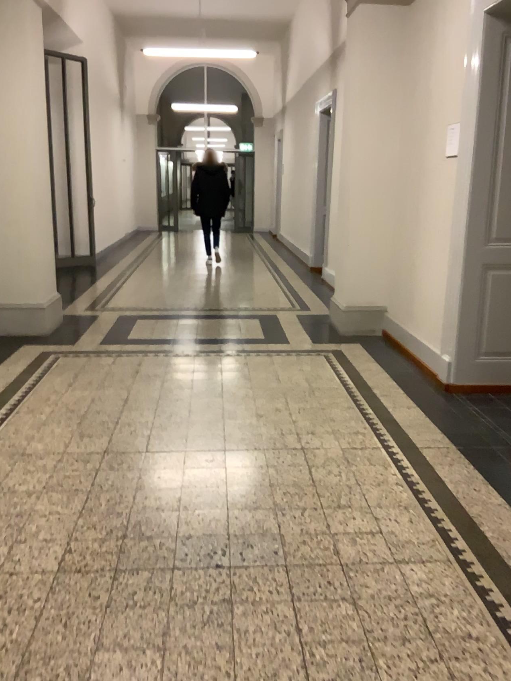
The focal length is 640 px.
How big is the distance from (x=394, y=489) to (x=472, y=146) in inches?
88.0

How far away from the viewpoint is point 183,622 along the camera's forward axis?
2.01 m

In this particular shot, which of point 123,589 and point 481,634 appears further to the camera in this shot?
point 123,589

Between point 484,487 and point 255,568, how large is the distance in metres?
1.18

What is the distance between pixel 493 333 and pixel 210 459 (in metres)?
2.17

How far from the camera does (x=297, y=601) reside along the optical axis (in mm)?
2113

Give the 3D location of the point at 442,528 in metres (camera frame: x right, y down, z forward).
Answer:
(0.74, 0.74, 2.55)

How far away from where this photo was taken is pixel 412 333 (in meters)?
4.93

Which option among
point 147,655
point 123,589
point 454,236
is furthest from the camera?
point 454,236

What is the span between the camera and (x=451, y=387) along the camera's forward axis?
13.9 ft

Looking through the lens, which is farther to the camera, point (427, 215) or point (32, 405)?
point (427, 215)

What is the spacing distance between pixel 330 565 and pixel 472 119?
9.32 feet

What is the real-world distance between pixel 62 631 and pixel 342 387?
263cm

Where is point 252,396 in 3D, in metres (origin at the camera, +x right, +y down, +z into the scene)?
(-0.02, 0.35, 4.08)

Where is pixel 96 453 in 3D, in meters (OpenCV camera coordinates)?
(-0.78, 0.56, 3.18)

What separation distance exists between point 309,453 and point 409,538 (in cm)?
85

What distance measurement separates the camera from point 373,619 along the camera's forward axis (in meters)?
2.03

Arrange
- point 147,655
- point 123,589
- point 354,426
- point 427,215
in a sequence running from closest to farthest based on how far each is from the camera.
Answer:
point 147,655 → point 123,589 → point 354,426 → point 427,215

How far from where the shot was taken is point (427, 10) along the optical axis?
4.82 metres

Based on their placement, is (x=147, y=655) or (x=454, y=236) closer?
(x=147, y=655)

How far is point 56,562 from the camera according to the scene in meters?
2.30

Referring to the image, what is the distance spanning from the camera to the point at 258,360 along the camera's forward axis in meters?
4.85

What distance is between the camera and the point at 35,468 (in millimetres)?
3010
